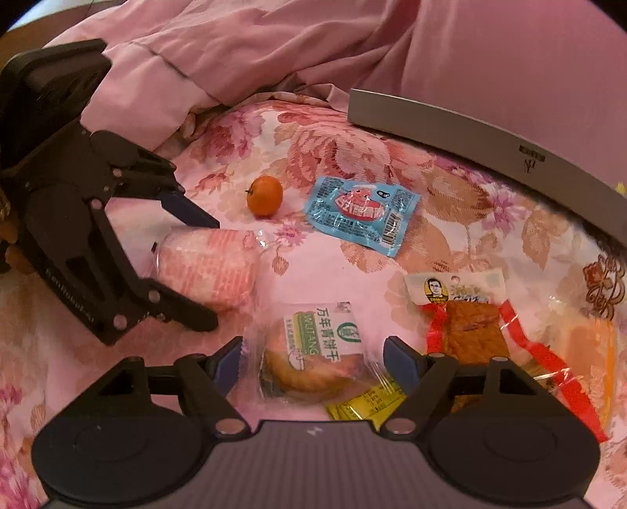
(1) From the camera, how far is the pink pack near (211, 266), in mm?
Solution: 174 millimeters
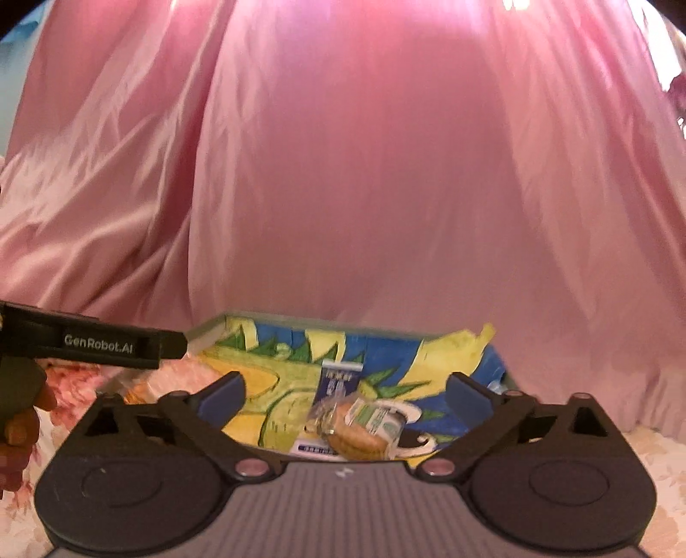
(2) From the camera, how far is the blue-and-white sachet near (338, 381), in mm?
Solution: 306 millimeters
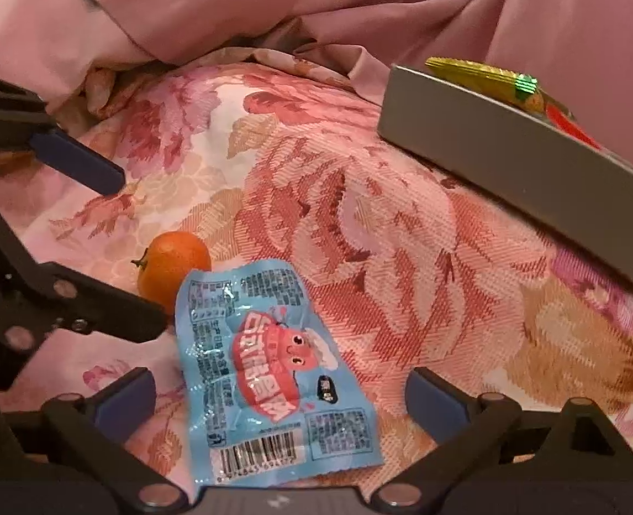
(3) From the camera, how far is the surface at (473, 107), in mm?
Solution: 153 millimeters
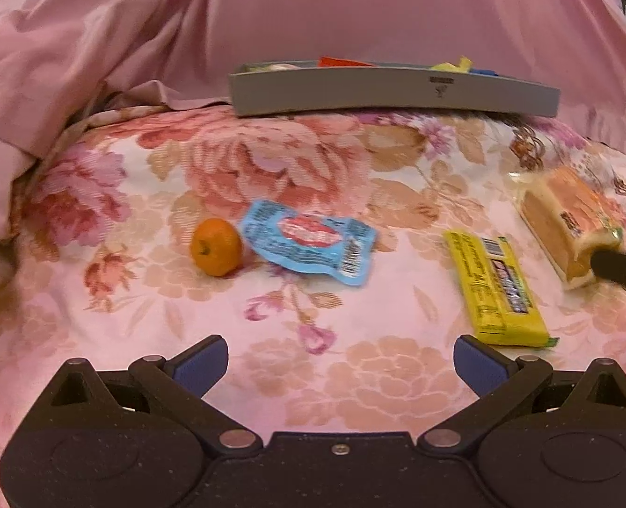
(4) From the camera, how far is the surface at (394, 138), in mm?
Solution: 277 millimeters
